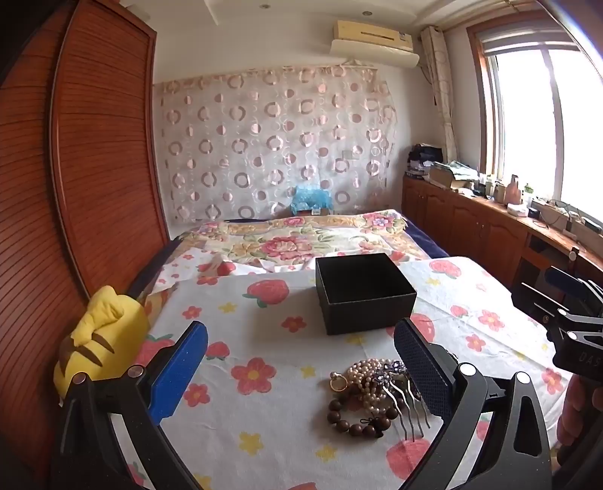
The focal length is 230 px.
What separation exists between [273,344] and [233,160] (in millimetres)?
2011

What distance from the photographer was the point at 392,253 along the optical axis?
3.124 feet

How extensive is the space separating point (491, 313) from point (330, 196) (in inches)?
79.70

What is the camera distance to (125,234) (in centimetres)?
82.6

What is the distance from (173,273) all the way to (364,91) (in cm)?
218.0

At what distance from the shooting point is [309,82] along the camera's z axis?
1.688 metres

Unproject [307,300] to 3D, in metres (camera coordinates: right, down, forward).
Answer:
(0.010, 0.074, 0.384)

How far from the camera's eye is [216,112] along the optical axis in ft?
5.639

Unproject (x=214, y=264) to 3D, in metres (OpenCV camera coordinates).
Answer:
(-0.397, 0.037, 1.014)

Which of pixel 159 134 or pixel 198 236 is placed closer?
pixel 198 236

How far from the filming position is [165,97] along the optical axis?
5.087 ft

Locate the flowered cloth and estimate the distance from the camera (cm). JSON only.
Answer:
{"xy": [264, 415], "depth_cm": 20.3}

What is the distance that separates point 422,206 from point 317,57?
175.0 centimetres

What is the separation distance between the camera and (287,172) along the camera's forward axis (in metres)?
2.075

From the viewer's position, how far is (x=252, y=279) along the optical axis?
1.471ft

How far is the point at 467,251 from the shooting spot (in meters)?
1.387

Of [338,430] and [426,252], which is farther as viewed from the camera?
[426,252]

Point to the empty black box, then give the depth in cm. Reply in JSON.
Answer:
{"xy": [364, 292], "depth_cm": 37.8}

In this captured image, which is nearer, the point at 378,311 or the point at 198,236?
the point at 378,311
